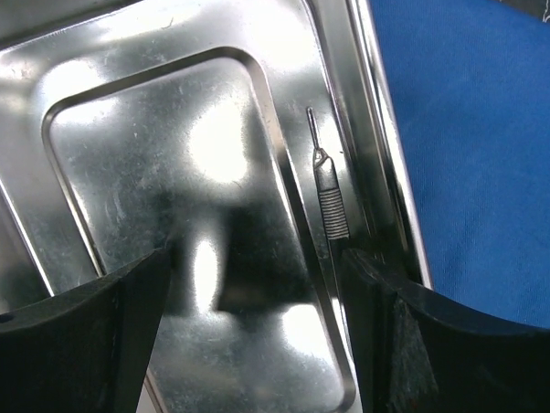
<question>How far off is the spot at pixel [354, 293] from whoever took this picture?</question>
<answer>about 12.5 centimeters</answer>
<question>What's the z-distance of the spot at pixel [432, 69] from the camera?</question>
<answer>about 13.8 centimeters</answer>
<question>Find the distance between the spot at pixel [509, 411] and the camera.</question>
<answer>about 5.0 centimeters</answer>
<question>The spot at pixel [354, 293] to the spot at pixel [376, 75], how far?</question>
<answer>about 7.7 centimeters</answer>
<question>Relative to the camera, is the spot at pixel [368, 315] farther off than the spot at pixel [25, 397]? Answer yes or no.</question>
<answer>yes</answer>
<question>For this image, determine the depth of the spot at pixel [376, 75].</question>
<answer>about 12.6 centimeters</answer>
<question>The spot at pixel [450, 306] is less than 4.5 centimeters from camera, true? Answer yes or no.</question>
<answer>no</answer>
